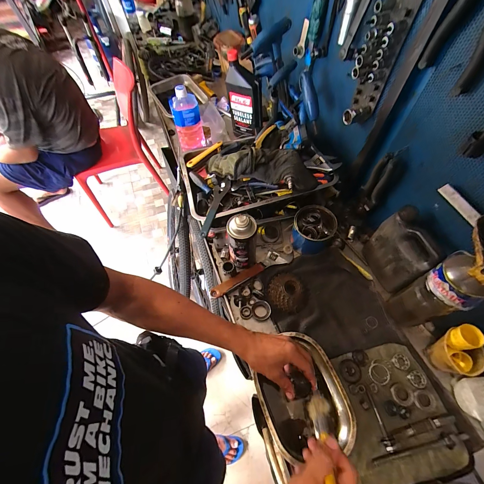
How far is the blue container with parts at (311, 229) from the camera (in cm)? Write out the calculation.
Edge pixels: (314, 204), (314, 254)
Actual size ~ 12.6 cm
Size in the image = 254 - 204 = 50 px
Focal length ~ 250 px
Depth = focal length * actual size / size in the image = 250 * 12.6 / 50 = 63.0 cm
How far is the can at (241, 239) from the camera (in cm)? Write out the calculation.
Edge pixels: (240, 213), (246, 268)
Actual size ~ 12.6 cm
Size in the image = sqrt((246 - 240)**2 + (268 - 213)**2) = 55 px
Depth = focal length * actual size / size in the image = 250 * 12.6 / 55 = 57.3 cm
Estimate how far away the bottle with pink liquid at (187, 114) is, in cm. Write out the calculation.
Edge pixels: (178, 85), (195, 149)
Actual size ~ 20.1 cm
Size in the image = sqrt((195 - 178)**2 + (149 - 85)**2) = 66 px
Depth = focal length * actual size / size in the image = 250 * 20.1 / 66 = 76.1 cm
